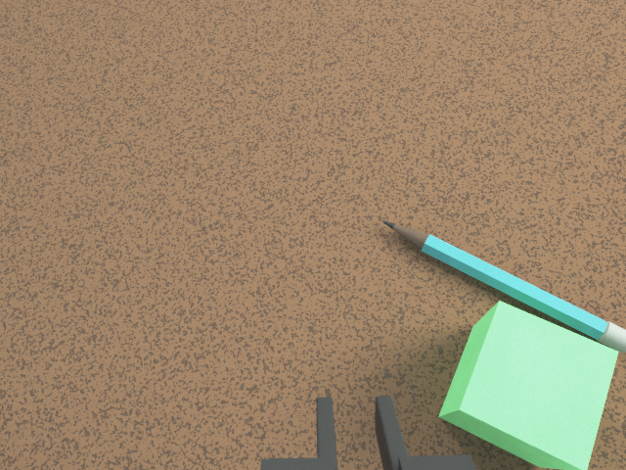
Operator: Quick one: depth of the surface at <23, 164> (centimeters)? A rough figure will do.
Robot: 30 cm from the camera.
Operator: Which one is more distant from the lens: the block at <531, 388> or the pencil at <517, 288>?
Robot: I'd go with the pencil.
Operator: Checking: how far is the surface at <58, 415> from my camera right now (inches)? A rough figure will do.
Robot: Roughly 10 in from the viewpoint.
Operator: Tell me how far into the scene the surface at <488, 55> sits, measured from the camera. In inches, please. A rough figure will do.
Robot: Estimated at 12 in.
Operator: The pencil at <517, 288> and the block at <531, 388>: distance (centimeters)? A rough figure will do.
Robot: It's about 7 cm.
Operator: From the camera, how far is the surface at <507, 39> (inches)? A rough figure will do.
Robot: Estimated at 12 in.
